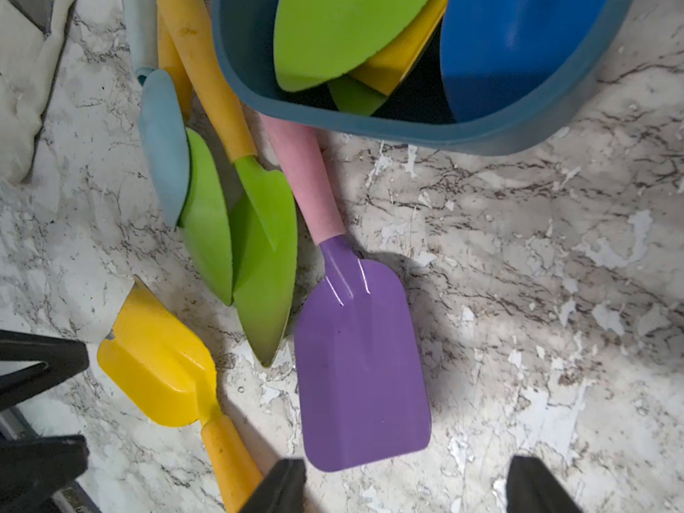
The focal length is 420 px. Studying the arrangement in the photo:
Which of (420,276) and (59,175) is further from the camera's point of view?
(59,175)

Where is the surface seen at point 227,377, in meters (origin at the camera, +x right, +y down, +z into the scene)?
(-0.069, 0.070, 0.270)

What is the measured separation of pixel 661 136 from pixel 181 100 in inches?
10.10

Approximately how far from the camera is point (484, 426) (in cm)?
17.7

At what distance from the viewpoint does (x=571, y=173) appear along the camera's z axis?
0.525 feet

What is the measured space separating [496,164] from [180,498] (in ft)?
0.913

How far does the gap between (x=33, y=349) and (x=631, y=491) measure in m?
0.253

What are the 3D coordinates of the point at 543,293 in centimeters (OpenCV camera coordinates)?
(8.5, 1.4, 16.5)

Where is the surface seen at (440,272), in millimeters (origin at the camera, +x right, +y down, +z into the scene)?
(47, 7, 191)

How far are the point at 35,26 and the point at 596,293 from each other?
1.609 feet

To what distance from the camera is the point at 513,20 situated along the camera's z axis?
0.151 m

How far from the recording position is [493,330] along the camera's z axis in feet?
0.579

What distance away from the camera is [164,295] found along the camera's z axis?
30.9 cm

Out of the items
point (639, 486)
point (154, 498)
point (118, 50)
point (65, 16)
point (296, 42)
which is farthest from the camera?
point (65, 16)

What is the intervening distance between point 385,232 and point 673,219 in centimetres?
12.2

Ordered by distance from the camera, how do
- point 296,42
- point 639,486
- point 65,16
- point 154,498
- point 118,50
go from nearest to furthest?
1. point 639,486
2. point 296,42
3. point 154,498
4. point 118,50
5. point 65,16

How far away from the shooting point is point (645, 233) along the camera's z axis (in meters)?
0.145

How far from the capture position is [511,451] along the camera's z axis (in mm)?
170

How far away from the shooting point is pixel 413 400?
0.592ft

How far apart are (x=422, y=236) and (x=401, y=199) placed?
21mm

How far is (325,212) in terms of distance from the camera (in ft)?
0.686

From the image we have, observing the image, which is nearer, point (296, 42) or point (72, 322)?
point (296, 42)
